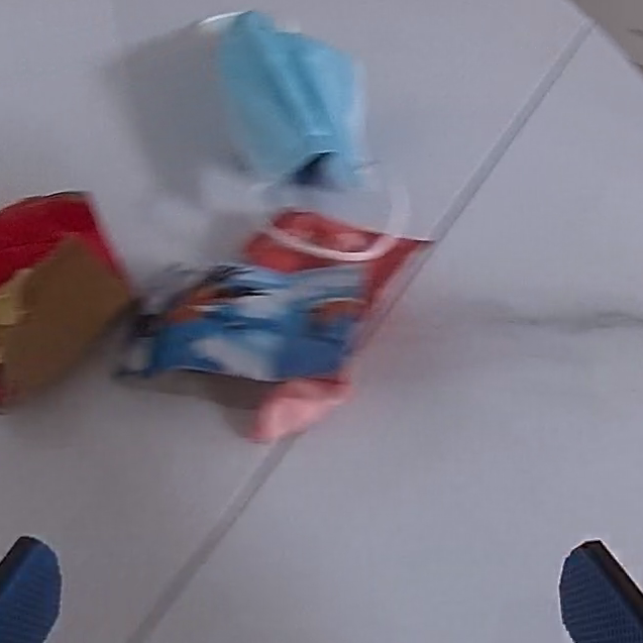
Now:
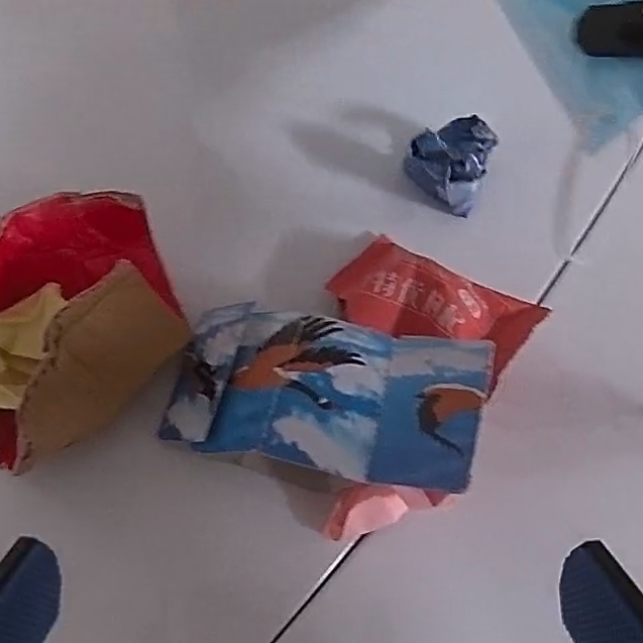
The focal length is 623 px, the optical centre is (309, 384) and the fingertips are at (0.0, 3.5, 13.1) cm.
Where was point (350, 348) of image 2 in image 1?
[255, 284]
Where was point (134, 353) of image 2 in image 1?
[89, 308]
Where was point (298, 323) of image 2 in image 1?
[213, 271]
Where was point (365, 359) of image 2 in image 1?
[268, 291]
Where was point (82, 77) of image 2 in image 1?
[42, 111]
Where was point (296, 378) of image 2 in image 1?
[212, 310]
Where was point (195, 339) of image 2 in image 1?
[141, 298]
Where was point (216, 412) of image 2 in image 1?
[155, 346]
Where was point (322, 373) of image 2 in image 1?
[232, 304]
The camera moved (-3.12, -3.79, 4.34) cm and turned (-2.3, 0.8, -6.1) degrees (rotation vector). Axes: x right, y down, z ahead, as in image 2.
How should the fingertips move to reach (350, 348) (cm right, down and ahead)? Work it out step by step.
Same point in image 1: (255, 284)
Lens distortion: small
With the camera's turn undone = (255, 284) rotated by (2.3, -0.8, 6.1) degrees = (258, 252)
Shift in y = 252 - 348 = -96 px
Pixels from centre = 252 - 384 = -132 px
Depth = (focal length * move down - pixels from centre * move ahead) / shift = (623 * (-3.79) - (-132) * 4.34) / (-96) = (-2361.17 - (-572.88)) / (-96) = -1788.29 / (-96) = 18.6 cm
Right of the camera = (x - centre x) * depth / focal length = (350 - 309) * 18.6 / 623 = 1.2 cm
Down from the camera = (y - centre y) * depth / focal length = (348 - 384) * 18.6 / 623 = -1.1 cm
Offset = (right, down, depth) - fingertips = (1.2, -1.1, 18.6) - (0.0, 3.5, 13.1) = (1.2, -4.6, 5.5) cm
Between the fingers? no
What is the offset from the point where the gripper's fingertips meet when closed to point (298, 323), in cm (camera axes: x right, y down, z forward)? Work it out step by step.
Same point in image 1: (213, 271)
Lens distortion: small
With the camera's turn undone = (213, 271) rotated by (2.3, -0.8, 6.1) degrees = (217, 235)
Shift in y = 235 - 323 = -88 px
Pixels from centre = 235 - 384 = -149 px
Depth = (focal length * move down - pixels from centre * move ahead) / shift = (623 * (-3.79) - (-149) * 4.34) / (-88) = (-2361.17 - (-646.66)) / (-88) = -1714.51 / (-88) = 19.5 cm
Right of the camera = (x - centre x) * depth / focal length = (298 - 309) * 19.5 / 623 = -0.3 cm
Down from the camera = (y - centre y) * depth / focal length = (323 - 384) * 19.5 / 623 = -1.9 cm
Offset = (right, down, depth) - fingertips = (-0.3, -1.9, 19.5) - (0.0, 3.5, 13.1) = (-0.3, -5.4, 6.4) cm
Between the fingers? no
